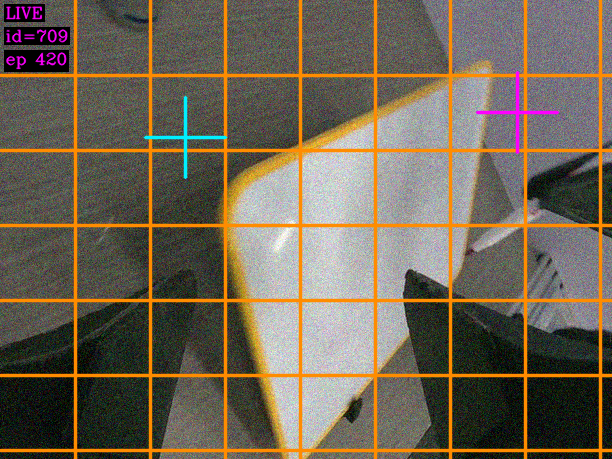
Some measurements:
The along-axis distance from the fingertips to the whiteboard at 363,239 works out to 9.7 cm.
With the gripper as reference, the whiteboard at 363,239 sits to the right.
